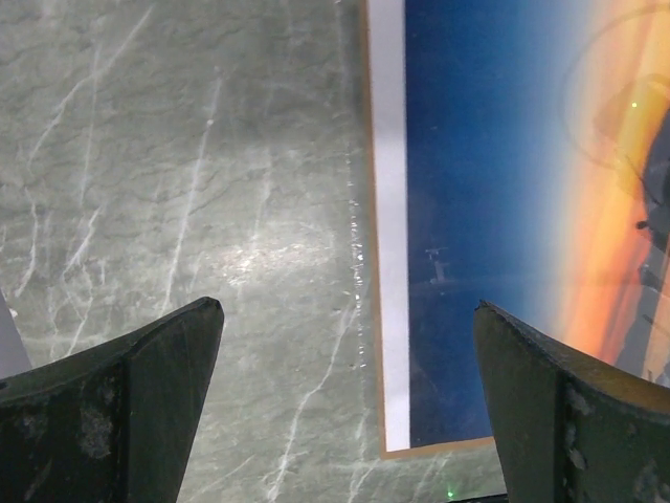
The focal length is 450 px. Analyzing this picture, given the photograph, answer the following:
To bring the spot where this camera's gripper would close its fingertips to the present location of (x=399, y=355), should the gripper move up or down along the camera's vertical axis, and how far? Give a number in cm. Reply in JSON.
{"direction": "down", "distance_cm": 4.8}

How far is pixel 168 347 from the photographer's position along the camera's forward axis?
11.2cm

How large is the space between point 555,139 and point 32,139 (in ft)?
0.870

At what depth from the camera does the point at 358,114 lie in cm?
23.0

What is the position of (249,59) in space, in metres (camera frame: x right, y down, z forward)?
(-0.040, -0.091, 0.217)

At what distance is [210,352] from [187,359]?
1.9cm

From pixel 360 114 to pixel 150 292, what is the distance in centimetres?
15.2

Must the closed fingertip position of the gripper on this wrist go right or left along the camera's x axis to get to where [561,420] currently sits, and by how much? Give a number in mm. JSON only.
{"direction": "right", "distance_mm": 38}

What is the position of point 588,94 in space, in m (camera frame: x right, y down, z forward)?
(0.134, -0.083, 0.230)

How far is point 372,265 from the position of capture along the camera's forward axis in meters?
0.262

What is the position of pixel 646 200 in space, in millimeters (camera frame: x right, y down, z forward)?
(185, -30, 255)

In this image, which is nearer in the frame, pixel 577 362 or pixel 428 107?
pixel 577 362

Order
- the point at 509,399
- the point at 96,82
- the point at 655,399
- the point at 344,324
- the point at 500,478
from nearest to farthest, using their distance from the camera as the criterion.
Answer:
1. the point at 655,399
2. the point at 509,399
3. the point at 96,82
4. the point at 344,324
5. the point at 500,478

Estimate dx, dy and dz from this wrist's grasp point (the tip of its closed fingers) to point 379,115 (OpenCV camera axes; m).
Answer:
(0.020, -0.087, 0.080)

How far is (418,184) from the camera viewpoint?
243mm

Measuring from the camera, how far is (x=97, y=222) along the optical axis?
9.56 inches

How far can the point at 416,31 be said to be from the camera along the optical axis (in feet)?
0.703

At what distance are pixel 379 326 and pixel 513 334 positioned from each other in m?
0.173

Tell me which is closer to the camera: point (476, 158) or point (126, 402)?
point (126, 402)

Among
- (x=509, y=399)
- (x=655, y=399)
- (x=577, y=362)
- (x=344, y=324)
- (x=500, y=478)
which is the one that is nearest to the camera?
(x=655, y=399)

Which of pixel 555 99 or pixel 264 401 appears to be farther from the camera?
pixel 264 401

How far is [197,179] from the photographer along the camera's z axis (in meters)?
0.237

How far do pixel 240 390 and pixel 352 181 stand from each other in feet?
0.493

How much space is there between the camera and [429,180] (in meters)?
0.243

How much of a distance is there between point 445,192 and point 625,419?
195mm

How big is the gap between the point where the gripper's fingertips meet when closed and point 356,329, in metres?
0.132

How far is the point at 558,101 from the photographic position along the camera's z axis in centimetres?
23.0
